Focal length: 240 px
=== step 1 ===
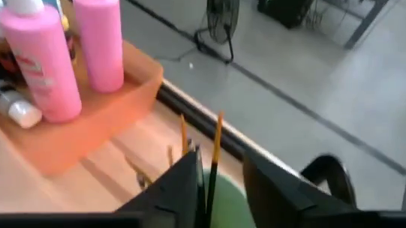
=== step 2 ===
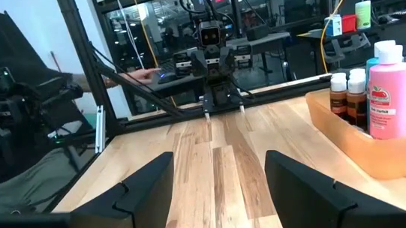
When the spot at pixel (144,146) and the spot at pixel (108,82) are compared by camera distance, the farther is the spot at pixel (108,82).
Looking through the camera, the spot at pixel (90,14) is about 333.6cm away.
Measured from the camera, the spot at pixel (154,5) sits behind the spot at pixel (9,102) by 286.8cm.
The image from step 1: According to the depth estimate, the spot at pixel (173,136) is 33.6cm from the camera.
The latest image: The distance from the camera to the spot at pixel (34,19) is 283.7cm.
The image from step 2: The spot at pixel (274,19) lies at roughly 352.6cm from the camera.
